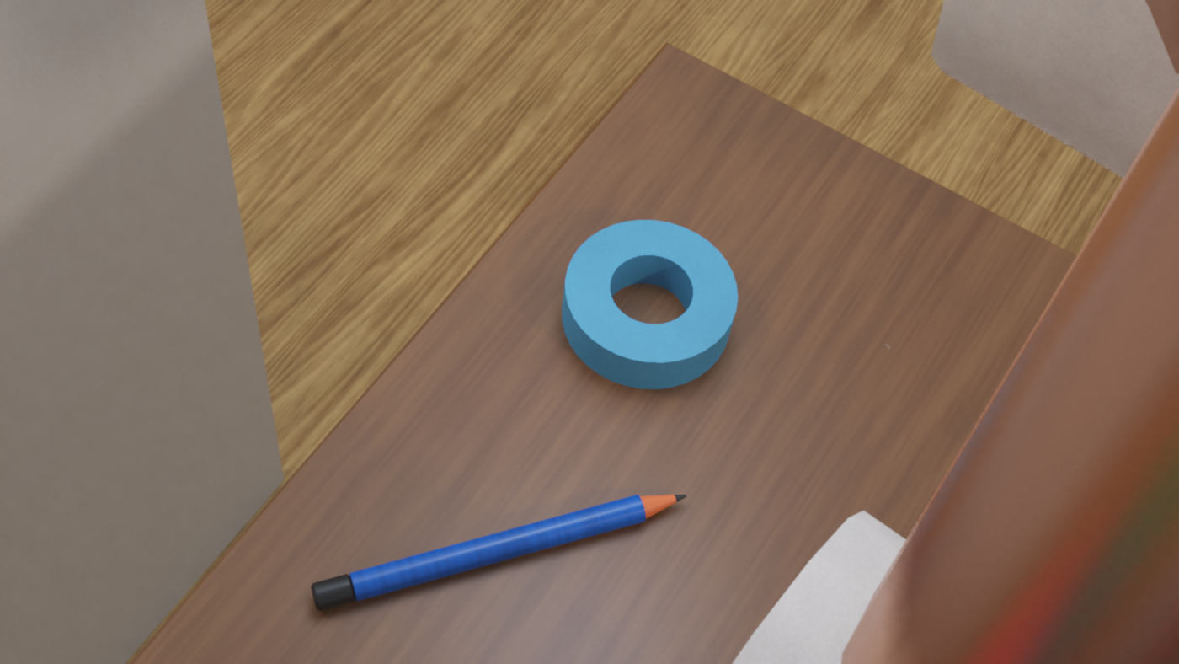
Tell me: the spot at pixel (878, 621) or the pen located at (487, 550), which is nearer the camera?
the spot at pixel (878, 621)

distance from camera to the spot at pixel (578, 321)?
60.1 cm

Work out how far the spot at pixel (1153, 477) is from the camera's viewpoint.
24.7 cm

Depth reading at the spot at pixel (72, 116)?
86.7 cm

